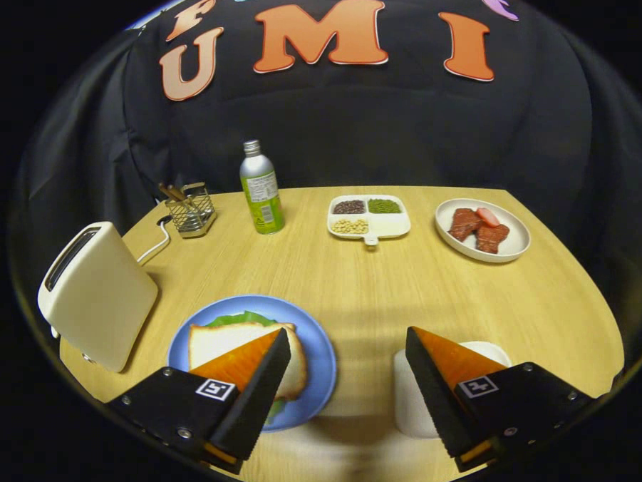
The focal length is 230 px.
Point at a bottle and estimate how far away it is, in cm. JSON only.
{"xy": [258, 172], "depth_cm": 36.6}
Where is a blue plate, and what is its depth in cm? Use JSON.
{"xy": [267, 306], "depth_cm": 27.7}
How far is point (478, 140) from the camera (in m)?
0.564
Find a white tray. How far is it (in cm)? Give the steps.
Position in the image: (387, 224)
Endpoints: (327, 220), (410, 220)
Size in pixels = 410 - 327 = 83 px
Physical size: about 16.6 cm
Depth = focal length * physical size / size in pixels = 230 * 16.6 / 83 = 46.0 cm
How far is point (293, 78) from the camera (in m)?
0.468
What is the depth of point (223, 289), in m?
0.321
